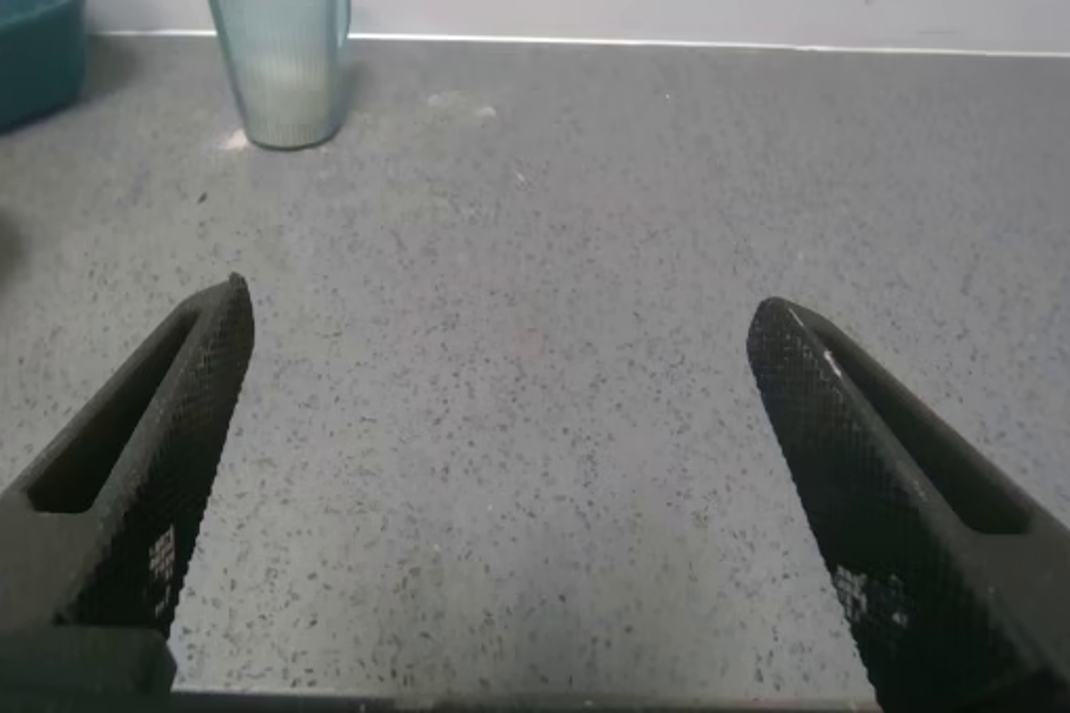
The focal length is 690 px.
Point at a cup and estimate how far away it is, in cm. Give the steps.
Location: (305, 95)
Edges: (223, 52), (345, 52)
Apparent span = 345 - 223 = 122 px
Real span: about 8.0 cm
Depth = focal length * real span / apparent span = 690 * 8.0 / 122 = 45.2 cm
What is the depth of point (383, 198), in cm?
44.6
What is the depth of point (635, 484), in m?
0.298
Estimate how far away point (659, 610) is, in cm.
25.8
